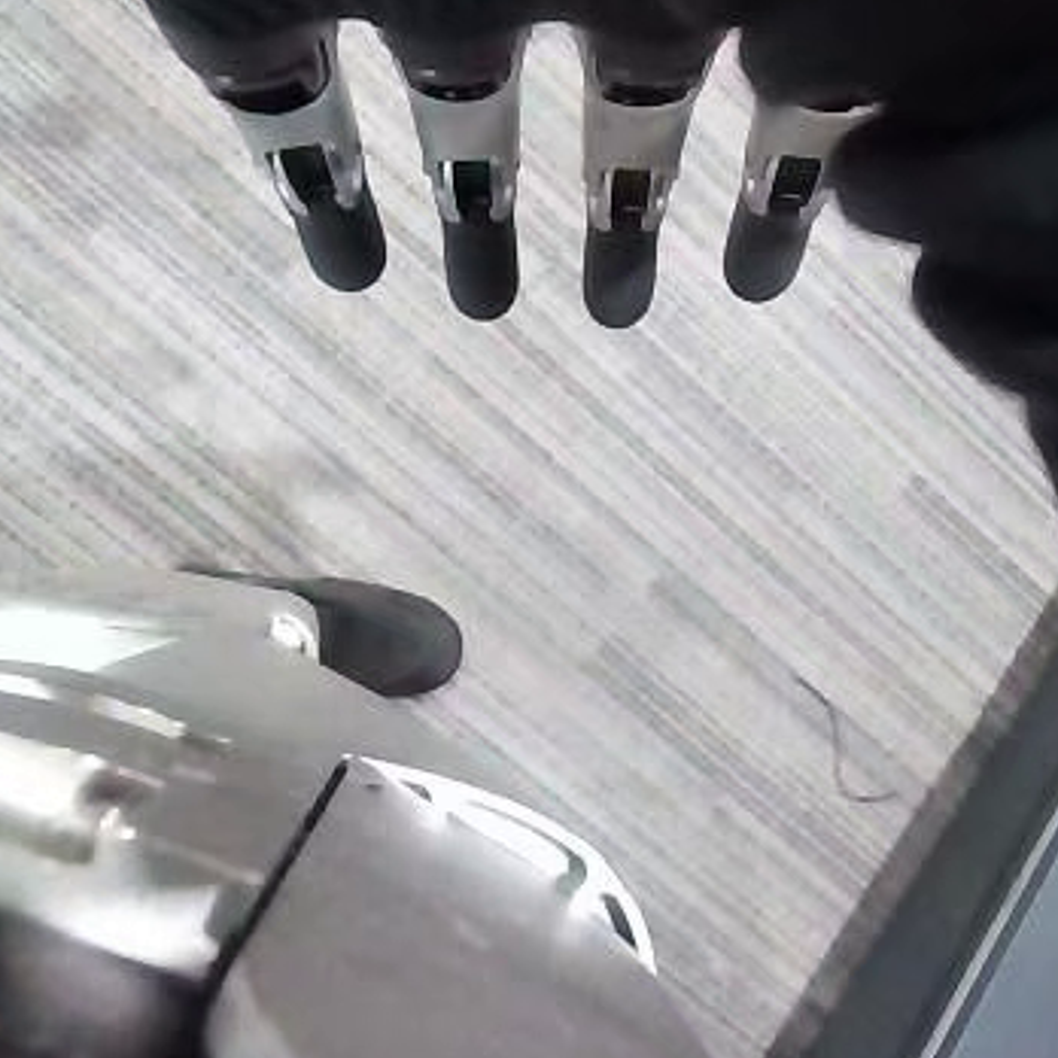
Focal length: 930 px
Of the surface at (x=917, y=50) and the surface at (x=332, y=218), the surface at (x=917, y=50) is higher.
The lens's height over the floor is 58 cm.
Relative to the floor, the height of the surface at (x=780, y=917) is 0 cm.
